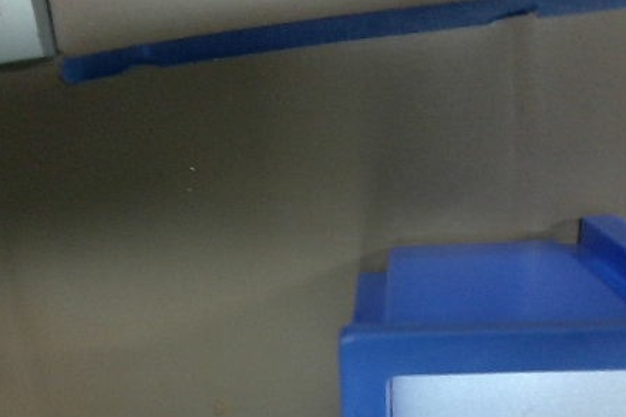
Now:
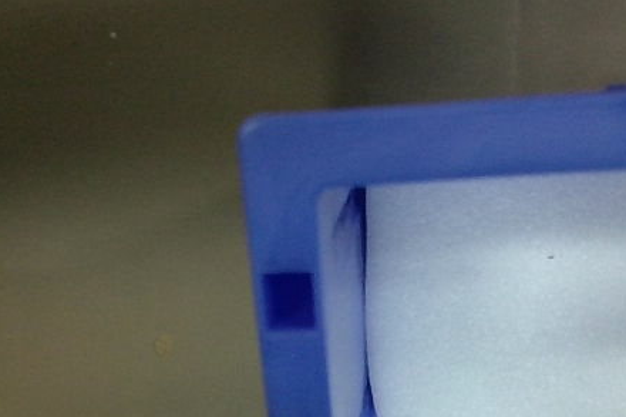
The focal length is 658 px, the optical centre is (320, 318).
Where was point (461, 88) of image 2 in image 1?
[465, 215]
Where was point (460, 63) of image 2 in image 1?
[464, 196]
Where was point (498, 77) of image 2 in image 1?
[494, 207]
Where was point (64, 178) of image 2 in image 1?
[144, 276]
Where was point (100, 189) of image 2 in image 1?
[173, 286]
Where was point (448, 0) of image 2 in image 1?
[456, 150]
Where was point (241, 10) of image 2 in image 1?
[292, 153]
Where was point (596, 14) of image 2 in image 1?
[571, 163]
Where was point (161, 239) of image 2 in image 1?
[222, 325]
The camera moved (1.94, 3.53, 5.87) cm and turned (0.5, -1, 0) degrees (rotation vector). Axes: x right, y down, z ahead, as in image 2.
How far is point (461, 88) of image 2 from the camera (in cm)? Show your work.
In image 1: (465, 215)
Lens distortion: small
Corrected for the turn = (465, 215) rotated by (-0.5, 1, 0) degrees = (477, 220)
Parallax in y = 220 - 88 = 132 px
Pixels from centre = 220 - 318 = -98 px
Depth = (focal length * move down - pixels from centre * move ahead) / parallax = (658 * 3.53 - (-98) * 5.87) / 132 = (2322.74 - (-575.26)) / 132 = 2898 / 132 = 22.0 cm
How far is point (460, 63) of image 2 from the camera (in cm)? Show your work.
In image 1: (464, 196)
Lens distortion: small
Corrected for the turn = (464, 196) rotated by (-0.5, 1, 0) degrees = (476, 201)
Parallax in y = 201 - 63 = 138 px
Pixels from centre = 201 - 318 = -117 px
Depth = (focal length * move down - pixels from centre * move ahead) / parallax = (658 * 3.53 - (-117) * 5.87) / 138 = (2322.74 - (-686.79)) / 138 = 3009.53 / 138 = 21.8 cm
